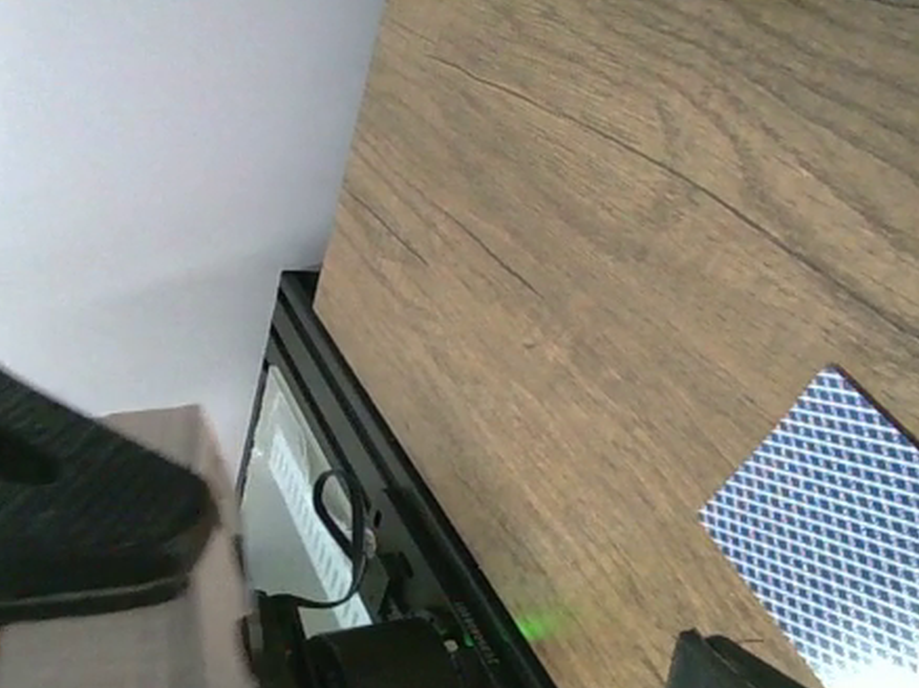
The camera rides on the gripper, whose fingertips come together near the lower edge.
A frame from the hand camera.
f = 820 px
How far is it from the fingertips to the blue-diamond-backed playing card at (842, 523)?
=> 6.5 inches.
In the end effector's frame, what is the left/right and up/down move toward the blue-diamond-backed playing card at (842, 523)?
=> Right by 4.7 inches, then down by 1.9 inches.
